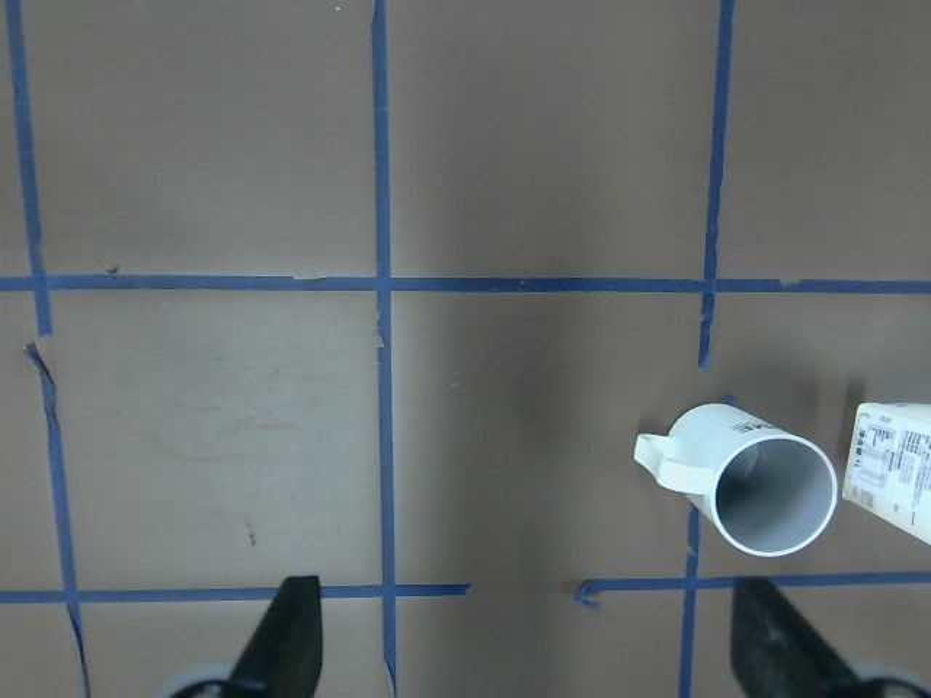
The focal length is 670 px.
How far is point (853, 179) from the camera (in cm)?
49.4
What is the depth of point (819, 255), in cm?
50.2
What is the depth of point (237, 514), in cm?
50.8
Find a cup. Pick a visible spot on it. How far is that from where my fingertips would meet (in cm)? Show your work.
Where the fingertips would meet: at (521, 593), depth ~ 16.0 cm
Cup: at (758, 479), depth ~ 51.1 cm
Forward = object depth - fingertip depth = 51.1 - 16.0 = 35.1 cm
Right of the fingertips ~ 20.7 cm
Down from the fingertips ~ 3.9 cm
Total distance = sqrt(forward**2 + right**2 + down**2) = sqrt(35.1**2 + 20.7**2 + 3.9**2) = 40.9 cm
